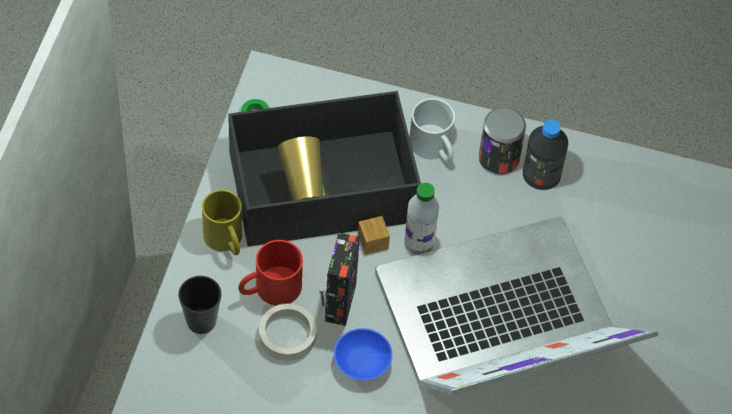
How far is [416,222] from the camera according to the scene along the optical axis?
335.5cm

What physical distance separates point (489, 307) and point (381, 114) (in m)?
0.41

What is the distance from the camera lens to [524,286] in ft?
11.16

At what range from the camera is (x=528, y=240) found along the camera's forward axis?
3453mm

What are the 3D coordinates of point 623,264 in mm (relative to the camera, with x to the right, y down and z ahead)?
(448, 100, 3449)

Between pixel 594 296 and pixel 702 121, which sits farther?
pixel 702 121

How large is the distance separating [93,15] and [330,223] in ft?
1.97

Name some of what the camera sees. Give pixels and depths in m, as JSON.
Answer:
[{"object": "can", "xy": [501, 141], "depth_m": 3.448}, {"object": "mug", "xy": [222, 221], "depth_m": 3.457}]

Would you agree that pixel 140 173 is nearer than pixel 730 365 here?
No

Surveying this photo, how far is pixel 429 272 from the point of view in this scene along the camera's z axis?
11.185 feet

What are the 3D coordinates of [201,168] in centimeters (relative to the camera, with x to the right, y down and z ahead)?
(-38.1, -8.9, 460.7)

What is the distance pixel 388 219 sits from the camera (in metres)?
3.45

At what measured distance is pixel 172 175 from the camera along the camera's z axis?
15.069 feet

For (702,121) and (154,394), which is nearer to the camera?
(154,394)

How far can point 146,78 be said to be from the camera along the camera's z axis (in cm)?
473.9

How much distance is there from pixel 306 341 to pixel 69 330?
866 mm

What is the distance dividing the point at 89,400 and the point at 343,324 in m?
1.09

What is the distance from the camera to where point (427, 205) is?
10.916ft
